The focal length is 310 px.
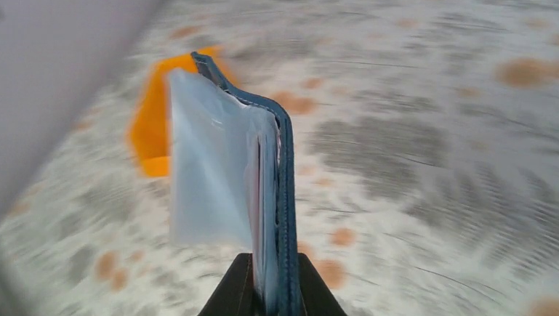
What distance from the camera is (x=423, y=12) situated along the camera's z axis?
0.43 metres

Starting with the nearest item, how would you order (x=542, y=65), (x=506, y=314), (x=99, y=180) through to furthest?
1. (x=506, y=314)
2. (x=542, y=65)
3. (x=99, y=180)

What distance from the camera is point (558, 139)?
290 millimetres

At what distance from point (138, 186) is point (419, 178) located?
406 millimetres

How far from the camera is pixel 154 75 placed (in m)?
0.48

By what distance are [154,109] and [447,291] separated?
0.43 metres

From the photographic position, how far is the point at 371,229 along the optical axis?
1.042 feet

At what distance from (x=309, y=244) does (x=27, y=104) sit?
25.68 inches

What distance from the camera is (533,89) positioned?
0.32 meters

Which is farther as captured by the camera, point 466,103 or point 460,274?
point 466,103

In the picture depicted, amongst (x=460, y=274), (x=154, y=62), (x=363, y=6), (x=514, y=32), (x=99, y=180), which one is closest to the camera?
(x=460, y=274)

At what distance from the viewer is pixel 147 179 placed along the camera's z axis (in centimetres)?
49.0

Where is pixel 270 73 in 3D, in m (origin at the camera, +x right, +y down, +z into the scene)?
(-0.014, -0.134, 0.494)

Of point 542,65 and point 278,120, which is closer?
point 278,120

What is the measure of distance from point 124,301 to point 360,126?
1.228 feet

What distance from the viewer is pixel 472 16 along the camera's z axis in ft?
1.29

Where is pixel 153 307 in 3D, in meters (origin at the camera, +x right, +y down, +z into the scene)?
(-0.154, 0.183, 0.373)

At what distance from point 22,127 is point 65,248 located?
0.31 meters

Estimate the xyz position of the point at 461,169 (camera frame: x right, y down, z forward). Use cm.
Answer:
(17.9, 1.1, 31.1)

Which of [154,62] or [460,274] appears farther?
[154,62]

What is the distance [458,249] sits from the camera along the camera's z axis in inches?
11.01

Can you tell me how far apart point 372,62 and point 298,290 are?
403 mm

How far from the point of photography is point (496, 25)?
37.3 cm
